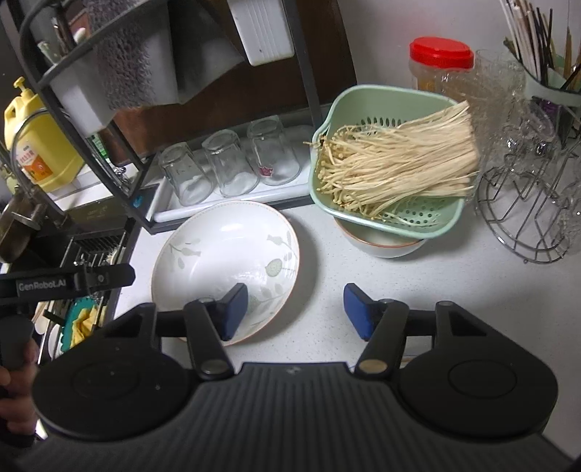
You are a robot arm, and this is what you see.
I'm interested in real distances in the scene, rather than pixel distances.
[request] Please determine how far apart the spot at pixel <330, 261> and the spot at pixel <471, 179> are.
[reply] Looks like 0.175 m.
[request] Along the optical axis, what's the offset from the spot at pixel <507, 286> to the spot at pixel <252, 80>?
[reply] By about 0.075 m.
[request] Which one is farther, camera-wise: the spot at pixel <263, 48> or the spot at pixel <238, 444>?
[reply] The spot at pixel <263, 48> is further away.
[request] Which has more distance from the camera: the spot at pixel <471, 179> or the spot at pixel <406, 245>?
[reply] The spot at pixel <406, 245> lies farther out.
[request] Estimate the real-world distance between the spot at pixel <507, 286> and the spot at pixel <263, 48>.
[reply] approx 0.347 m
